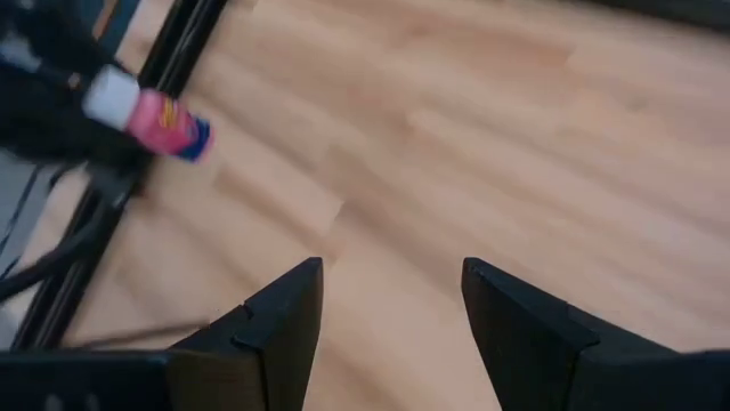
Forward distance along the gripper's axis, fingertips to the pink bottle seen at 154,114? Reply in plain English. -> For the fingertips to be even with the pink bottle seen at 154,114, the arm must advance 17.1 cm.
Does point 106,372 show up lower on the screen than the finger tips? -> Yes.
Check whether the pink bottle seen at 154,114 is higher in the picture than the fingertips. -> Yes.
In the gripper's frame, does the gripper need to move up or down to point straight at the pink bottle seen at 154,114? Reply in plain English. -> To aim directly at the pink bottle seen at 154,114, the end effector must shift, in its own frame, up.
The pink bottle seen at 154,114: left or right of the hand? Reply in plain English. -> In this image, the pink bottle seen at 154,114 sits on the gripper's left.
